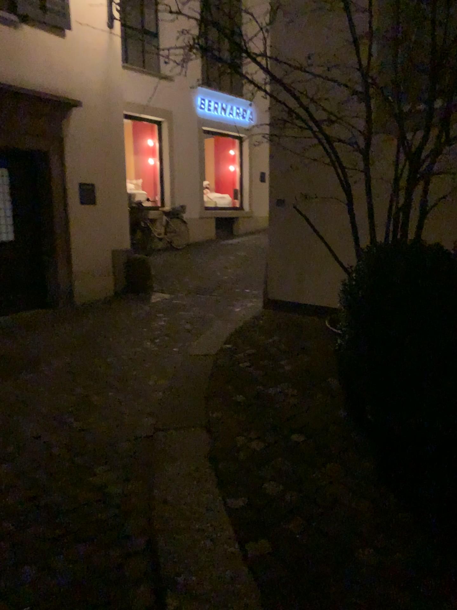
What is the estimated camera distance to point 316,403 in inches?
118

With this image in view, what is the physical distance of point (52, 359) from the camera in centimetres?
429

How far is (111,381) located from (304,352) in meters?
1.49

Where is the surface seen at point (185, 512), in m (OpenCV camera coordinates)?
(-0.17, 0.86, 2.02)

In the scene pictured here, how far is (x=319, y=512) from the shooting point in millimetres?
1967

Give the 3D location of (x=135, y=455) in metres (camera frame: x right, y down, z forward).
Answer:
(-0.47, 0.80, 2.56)

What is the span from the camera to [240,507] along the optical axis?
2020 mm

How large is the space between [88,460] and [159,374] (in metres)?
1.24

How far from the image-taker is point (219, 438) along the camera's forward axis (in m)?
2.61

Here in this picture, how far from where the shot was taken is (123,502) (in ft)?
7.35

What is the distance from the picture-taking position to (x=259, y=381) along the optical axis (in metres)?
3.37

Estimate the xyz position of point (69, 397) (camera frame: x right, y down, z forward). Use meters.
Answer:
(-1.09, 0.68, 3.44)

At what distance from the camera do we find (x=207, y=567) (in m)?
1.70

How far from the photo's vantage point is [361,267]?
6.57 ft

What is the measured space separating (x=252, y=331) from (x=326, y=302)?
857 mm
